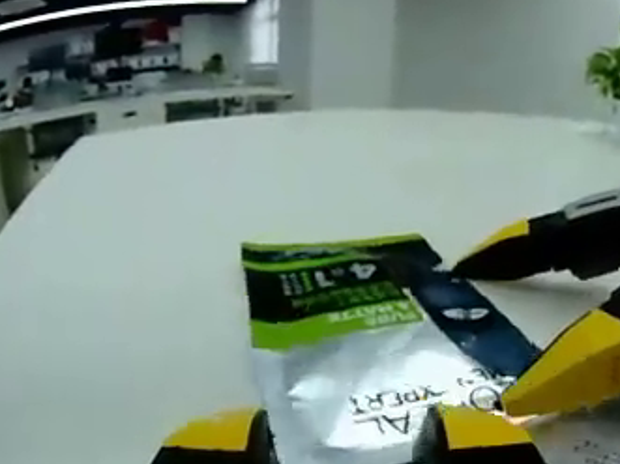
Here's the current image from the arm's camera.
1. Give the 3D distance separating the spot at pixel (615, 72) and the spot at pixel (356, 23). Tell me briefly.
2128 millimetres or so.
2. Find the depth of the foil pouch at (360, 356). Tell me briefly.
Roughly 150 millimetres from the viewpoint.
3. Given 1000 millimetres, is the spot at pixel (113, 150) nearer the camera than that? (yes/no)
yes
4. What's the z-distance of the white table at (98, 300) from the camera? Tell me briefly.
The depth is 191 millimetres.
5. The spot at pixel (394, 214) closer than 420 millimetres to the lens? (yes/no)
yes
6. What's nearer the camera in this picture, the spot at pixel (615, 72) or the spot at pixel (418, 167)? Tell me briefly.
That's the spot at pixel (418, 167).
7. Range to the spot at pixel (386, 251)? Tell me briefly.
That's 237 millimetres.
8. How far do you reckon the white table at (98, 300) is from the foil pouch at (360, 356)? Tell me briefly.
It's about 141 millimetres.
